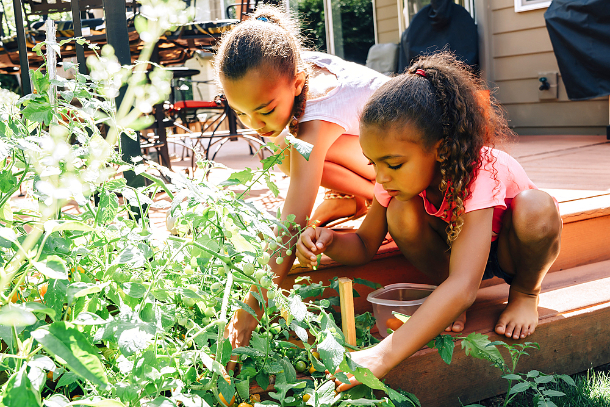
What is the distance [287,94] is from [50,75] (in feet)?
2.55

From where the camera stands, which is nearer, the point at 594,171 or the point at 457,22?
the point at 594,171

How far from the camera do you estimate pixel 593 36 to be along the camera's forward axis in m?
3.80

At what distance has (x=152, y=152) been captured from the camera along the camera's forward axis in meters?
5.24

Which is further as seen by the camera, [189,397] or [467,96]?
[467,96]

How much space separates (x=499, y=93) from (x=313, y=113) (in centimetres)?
398

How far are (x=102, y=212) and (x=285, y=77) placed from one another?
81cm

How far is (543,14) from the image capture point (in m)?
4.34

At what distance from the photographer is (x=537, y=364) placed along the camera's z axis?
4.43ft

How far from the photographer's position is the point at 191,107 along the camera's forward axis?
15.1 ft

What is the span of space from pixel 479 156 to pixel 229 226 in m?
0.71

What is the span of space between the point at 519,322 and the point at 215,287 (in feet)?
2.78

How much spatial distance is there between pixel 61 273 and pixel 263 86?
1014mm

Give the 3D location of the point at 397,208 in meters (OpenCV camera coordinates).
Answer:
(0.25, 0.01, 1.35)

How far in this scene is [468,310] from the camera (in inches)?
57.9

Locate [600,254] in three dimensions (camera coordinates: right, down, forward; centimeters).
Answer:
(109, 19, 185)

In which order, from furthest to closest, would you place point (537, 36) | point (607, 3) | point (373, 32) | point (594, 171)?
point (373, 32)
point (537, 36)
point (607, 3)
point (594, 171)

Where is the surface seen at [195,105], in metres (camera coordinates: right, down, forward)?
(-1.03, -0.92, 4.73)

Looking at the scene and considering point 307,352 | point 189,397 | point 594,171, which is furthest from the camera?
point 594,171

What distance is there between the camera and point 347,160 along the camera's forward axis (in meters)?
1.86

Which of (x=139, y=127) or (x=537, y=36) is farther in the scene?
(x=537, y=36)

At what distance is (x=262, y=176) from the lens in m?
1.04

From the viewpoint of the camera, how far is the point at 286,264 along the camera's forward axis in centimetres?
133
